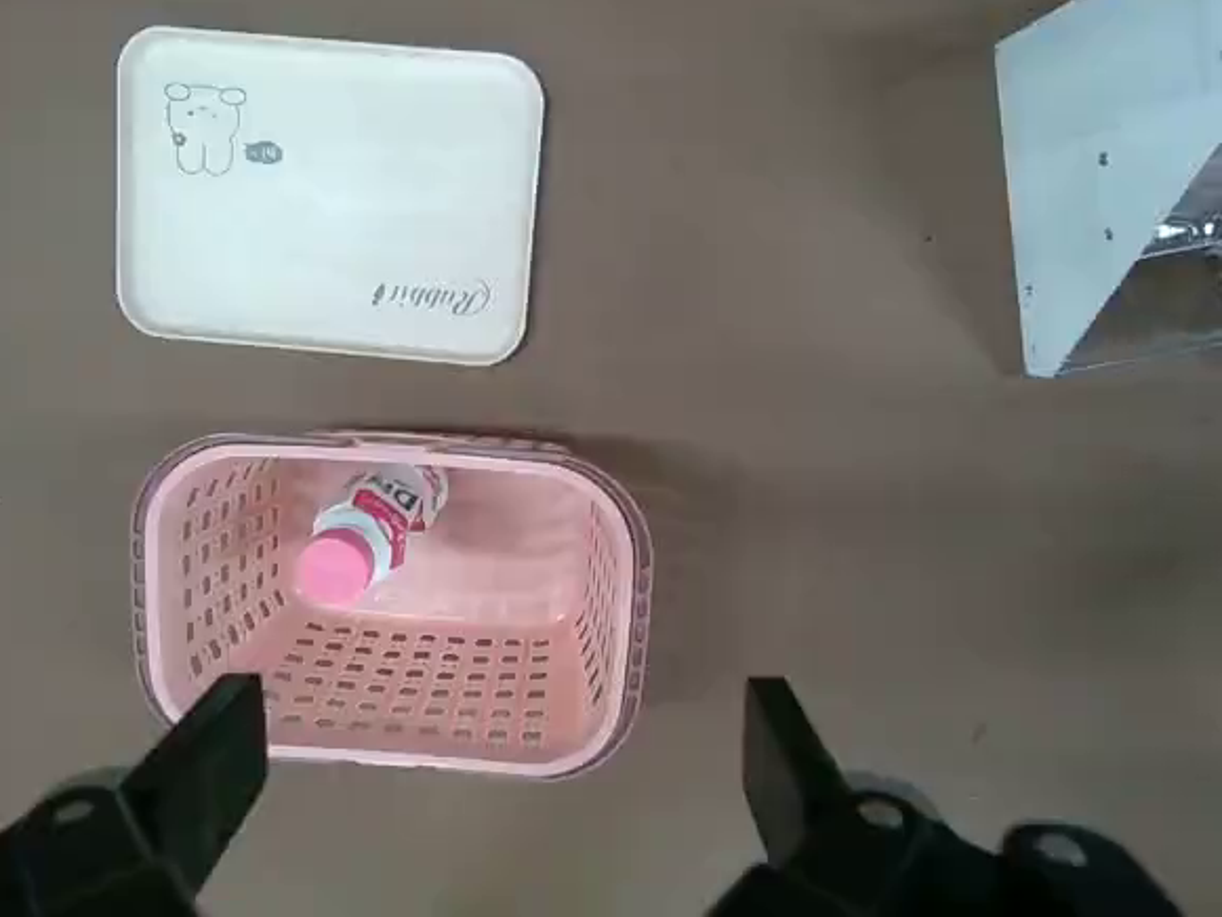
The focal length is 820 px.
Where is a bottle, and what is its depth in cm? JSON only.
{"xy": [392, 501], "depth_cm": 50.1}
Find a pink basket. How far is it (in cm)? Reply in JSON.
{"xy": [491, 659], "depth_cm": 61.5}
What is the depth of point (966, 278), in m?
0.597
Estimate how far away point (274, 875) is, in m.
0.695
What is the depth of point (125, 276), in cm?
61.3
